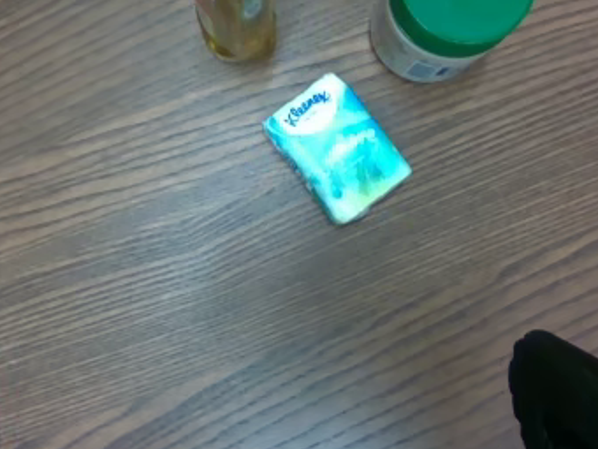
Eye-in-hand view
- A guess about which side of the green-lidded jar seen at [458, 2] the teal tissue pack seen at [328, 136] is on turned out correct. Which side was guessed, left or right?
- Left
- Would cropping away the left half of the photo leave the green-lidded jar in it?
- Yes
